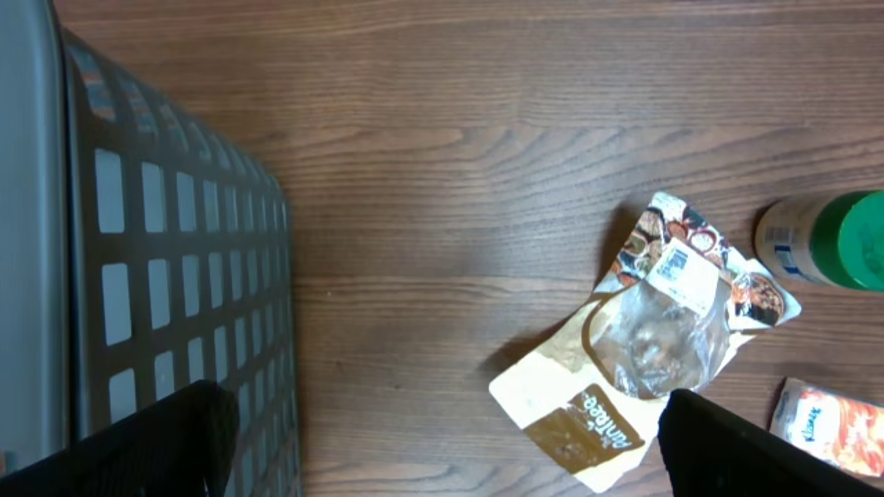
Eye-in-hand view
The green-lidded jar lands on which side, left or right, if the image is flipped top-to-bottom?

Right

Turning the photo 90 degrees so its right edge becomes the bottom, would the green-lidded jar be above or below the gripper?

Below

